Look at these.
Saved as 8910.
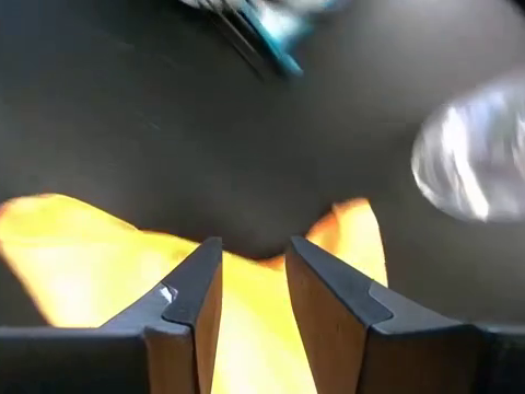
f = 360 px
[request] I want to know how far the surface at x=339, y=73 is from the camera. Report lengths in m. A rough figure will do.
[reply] 0.27 meters
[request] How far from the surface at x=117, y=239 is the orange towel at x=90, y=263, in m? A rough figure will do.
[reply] 0.02 meters
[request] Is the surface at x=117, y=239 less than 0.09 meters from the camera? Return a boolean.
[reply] false
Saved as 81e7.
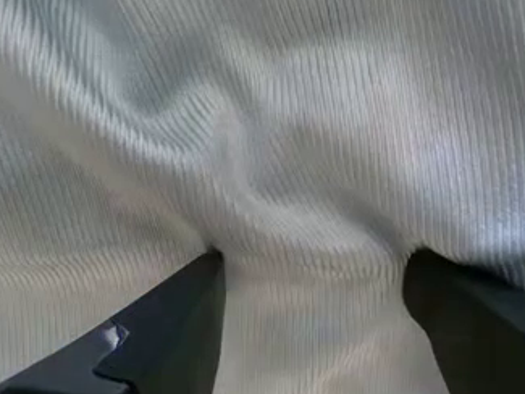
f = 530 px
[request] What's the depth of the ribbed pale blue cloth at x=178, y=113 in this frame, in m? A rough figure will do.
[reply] 0.10 meters
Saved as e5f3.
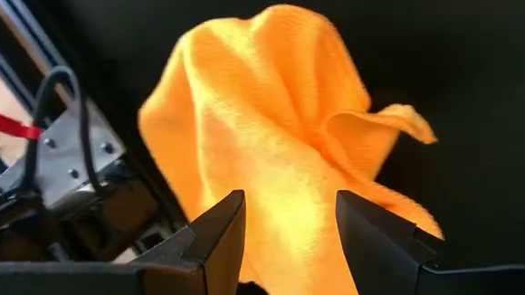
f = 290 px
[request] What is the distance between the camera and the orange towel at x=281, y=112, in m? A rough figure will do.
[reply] 0.16 meters
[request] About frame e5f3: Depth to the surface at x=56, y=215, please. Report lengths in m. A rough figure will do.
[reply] 0.18 meters
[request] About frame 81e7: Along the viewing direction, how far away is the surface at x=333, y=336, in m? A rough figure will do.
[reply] 0.11 meters
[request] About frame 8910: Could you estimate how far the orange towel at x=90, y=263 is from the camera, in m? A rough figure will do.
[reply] 0.21 meters
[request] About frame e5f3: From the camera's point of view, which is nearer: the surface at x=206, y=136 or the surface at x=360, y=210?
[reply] the surface at x=360, y=210
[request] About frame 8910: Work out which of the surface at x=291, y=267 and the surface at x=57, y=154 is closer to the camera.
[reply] the surface at x=291, y=267
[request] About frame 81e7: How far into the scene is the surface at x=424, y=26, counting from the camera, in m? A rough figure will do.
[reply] 0.09 meters
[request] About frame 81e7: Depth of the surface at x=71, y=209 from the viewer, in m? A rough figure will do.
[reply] 0.11 meters
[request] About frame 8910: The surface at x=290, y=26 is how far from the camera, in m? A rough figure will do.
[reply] 0.27 meters
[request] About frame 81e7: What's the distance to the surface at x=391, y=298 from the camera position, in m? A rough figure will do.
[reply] 0.10 meters
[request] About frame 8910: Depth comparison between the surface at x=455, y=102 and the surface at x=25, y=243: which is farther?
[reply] the surface at x=455, y=102
